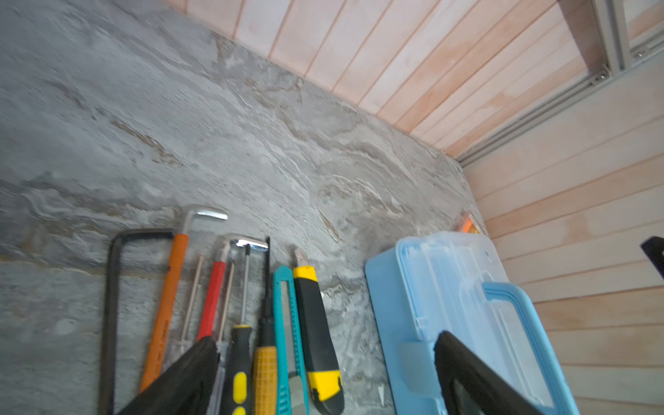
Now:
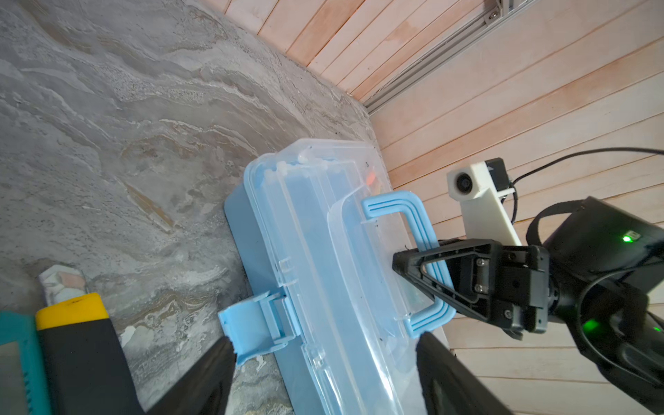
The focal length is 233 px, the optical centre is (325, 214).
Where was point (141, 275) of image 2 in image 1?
[326, 264]
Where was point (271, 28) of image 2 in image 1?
[386, 110]
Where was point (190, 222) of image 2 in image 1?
[346, 238]
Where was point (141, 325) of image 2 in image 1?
[326, 293]
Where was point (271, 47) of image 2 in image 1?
[386, 123]
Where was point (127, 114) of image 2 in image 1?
[319, 172]
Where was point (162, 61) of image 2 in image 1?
[332, 141]
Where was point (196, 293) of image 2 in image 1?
[350, 284]
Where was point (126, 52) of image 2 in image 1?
[317, 138]
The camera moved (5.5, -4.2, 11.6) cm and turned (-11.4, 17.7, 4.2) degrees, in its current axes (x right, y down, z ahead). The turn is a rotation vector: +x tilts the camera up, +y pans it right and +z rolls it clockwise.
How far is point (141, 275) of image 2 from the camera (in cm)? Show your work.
Match in image 1: (326, 264)
Lens distortion: small
With the camera's turn undone = (326, 264) rotated by (11.4, -17.7, -4.2) degrees = (255, 220)
Shift in x = 255 - 141 = 114 px
Pixels from centre = 255 - 325 = -70 px
Depth = (focal length * move right - pixels from centre * move ahead) / shift = (233 * 5.5 - (-70) * 11.6) / 114 = (1281.5 - (-812)) / 114 = 2093.5 / 114 = 18.4 cm
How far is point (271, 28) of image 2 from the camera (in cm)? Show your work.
Match in image 1: (386, 110)
Lens distortion: small, but non-square pixels can throw off triangulation
Estimated depth: about 43.3 cm
